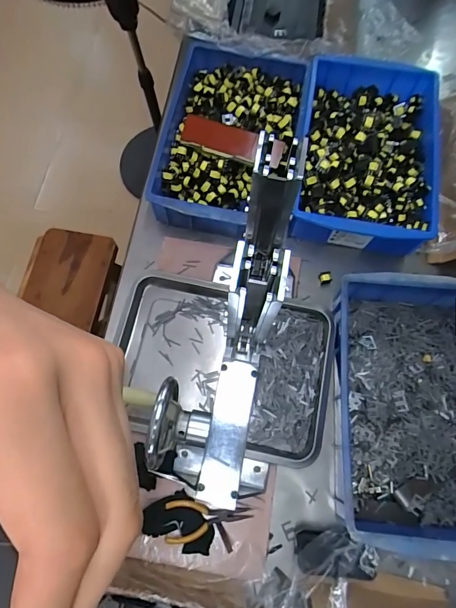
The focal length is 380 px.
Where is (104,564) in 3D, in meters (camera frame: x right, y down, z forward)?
(-0.037, 0.077, 0.109)

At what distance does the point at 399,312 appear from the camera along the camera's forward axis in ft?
2.008

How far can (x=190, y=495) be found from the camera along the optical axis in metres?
0.547

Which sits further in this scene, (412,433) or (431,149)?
(431,149)

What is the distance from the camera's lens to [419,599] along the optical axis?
50.7cm

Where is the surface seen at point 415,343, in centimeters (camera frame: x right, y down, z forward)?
(28.9, 6.2, 58.5)

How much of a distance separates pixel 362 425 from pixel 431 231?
322mm

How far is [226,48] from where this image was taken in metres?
0.714

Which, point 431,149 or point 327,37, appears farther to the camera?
point 327,37

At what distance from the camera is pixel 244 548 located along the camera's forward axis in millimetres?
524

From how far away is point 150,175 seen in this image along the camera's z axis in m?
0.667

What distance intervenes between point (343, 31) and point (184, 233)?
1.670 ft

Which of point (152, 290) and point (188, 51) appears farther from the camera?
point (188, 51)

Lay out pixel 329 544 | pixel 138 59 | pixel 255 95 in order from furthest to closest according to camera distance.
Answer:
pixel 138 59 > pixel 255 95 > pixel 329 544

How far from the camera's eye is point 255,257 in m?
0.502

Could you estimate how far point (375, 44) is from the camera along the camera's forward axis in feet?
2.665

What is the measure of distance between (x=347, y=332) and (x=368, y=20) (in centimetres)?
73.5

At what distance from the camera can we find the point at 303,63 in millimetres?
701

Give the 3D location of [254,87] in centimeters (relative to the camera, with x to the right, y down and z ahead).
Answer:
(5.0, -41.0, 72.0)

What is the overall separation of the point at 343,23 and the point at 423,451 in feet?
2.585

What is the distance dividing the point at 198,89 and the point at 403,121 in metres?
0.386

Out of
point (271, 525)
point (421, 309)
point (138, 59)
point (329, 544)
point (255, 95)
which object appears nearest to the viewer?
point (329, 544)

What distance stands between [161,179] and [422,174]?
438 millimetres
